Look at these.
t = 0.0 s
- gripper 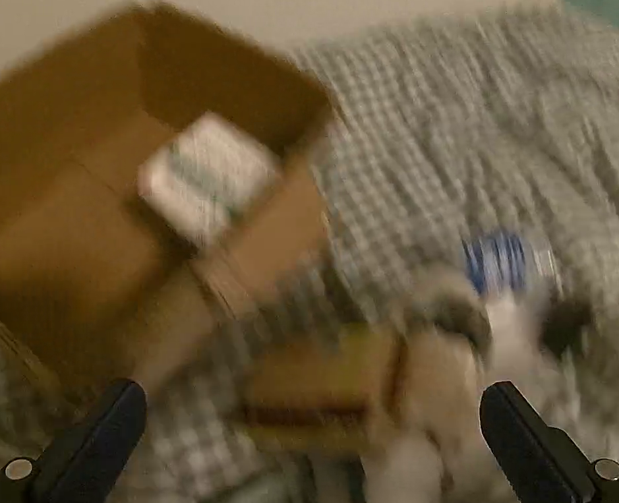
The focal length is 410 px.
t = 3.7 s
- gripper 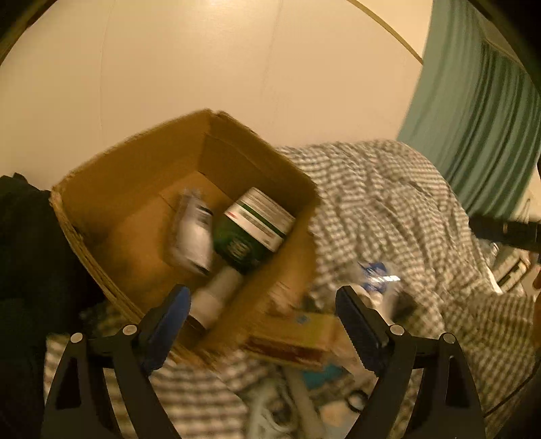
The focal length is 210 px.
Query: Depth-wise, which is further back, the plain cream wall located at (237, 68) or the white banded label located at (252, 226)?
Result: the plain cream wall
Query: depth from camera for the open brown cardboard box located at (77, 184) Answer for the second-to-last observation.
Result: 33.9 cm
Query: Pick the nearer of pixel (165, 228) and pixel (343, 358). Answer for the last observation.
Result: pixel (343, 358)
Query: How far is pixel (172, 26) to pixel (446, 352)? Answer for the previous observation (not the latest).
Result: 33.2 cm
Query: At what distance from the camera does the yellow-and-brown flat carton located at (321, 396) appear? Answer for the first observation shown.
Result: 22.0 cm
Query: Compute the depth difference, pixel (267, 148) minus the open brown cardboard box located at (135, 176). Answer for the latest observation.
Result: 5.4 cm
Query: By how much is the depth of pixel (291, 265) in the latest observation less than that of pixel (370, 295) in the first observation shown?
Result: 13.7 cm
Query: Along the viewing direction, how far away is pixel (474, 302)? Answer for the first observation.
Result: 27.4 cm
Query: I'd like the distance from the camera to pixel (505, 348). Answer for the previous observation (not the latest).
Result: 26.2 cm
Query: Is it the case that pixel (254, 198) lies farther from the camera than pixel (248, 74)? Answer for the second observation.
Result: no
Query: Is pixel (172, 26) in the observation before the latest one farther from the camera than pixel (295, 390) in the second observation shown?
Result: yes
